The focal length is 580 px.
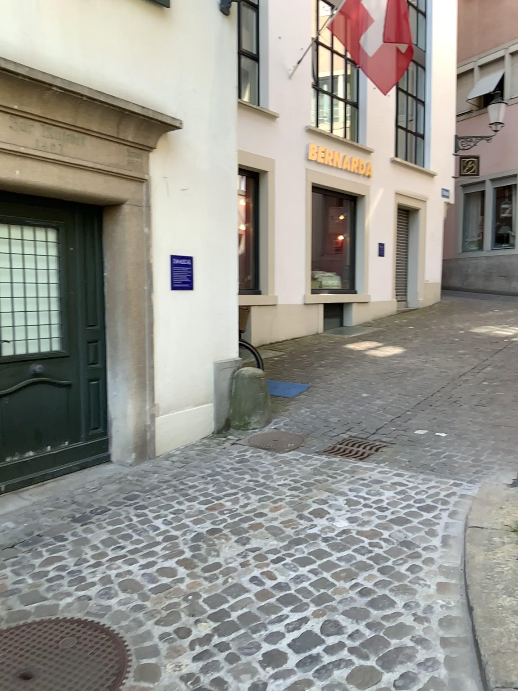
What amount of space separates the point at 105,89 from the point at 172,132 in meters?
0.75

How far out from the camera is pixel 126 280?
4262 mm

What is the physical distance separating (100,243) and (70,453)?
1.56 meters

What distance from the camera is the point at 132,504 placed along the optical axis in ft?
11.7

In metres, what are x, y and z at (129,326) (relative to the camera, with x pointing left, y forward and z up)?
(0.97, 4.31, 0.13)

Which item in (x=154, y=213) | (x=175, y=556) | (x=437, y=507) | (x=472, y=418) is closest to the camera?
(x=175, y=556)

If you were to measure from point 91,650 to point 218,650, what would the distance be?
48cm

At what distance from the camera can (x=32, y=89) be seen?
3.44m

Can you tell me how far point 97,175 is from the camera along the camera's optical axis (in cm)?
393

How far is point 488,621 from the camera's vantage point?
218 cm

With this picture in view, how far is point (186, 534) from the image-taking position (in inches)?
123

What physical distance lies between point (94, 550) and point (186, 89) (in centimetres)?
358

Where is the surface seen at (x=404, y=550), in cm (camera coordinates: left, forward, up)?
(-71, 283, -101)

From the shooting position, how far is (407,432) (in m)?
4.82

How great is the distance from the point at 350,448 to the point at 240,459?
2.85 feet

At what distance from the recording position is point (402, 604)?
2.40m

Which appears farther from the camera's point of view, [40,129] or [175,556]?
[40,129]

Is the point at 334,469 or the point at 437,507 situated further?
the point at 334,469

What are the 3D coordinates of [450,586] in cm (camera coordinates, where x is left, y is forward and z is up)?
(-83, 251, -105)

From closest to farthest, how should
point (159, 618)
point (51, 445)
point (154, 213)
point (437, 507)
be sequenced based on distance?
point (159, 618) → point (437, 507) → point (51, 445) → point (154, 213)

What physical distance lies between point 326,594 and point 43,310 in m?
2.70

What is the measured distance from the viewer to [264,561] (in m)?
2.79

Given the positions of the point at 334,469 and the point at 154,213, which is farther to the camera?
the point at 154,213
